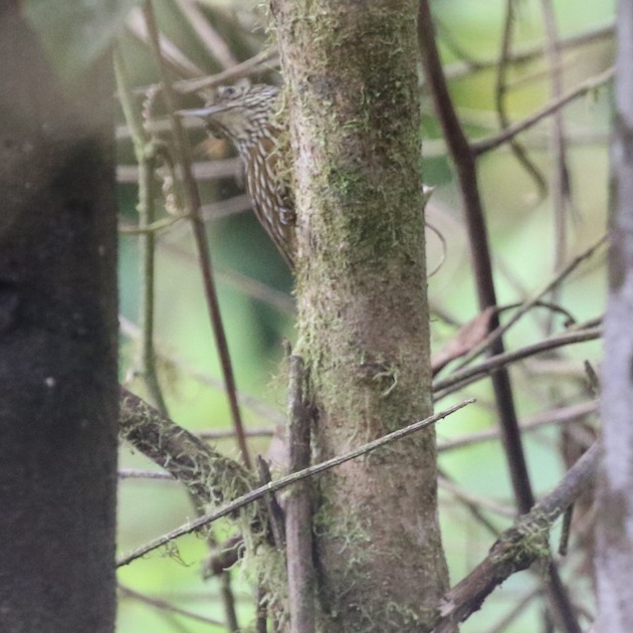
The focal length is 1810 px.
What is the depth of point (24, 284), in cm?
66.9
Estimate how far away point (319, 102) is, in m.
0.802
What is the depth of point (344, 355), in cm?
80.3
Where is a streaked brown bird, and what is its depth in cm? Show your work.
Position in the image: (258, 153)
Edges: (234, 85), (294, 264)
Size in the image = √((294 - 234)² + (264 - 85)²) = 189 px
Physical size ≈ 12.6 cm
Depth = focal length · physical size / size in the image = 1810 · 12.6 / 189 = 120.7 cm
